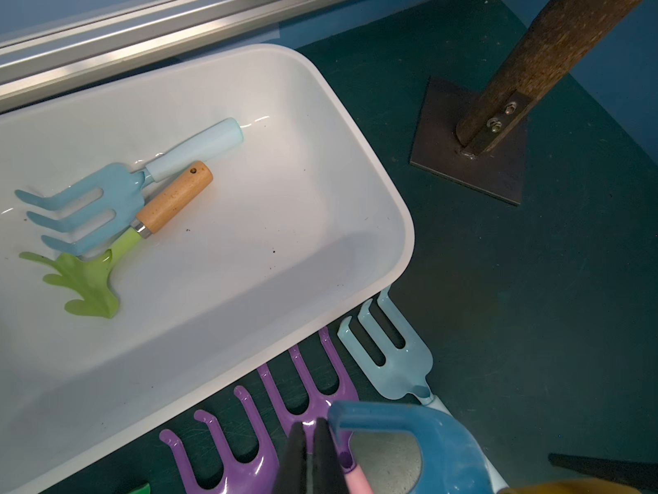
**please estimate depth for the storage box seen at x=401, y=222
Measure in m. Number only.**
0.232

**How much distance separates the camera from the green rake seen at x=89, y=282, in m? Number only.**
0.228

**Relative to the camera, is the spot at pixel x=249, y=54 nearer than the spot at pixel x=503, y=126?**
Yes

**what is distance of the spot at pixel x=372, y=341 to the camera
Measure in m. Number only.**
0.264

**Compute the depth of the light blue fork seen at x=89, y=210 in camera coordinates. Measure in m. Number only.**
0.242

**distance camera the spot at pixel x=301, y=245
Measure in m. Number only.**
0.279

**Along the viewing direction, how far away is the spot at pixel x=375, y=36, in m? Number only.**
0.396

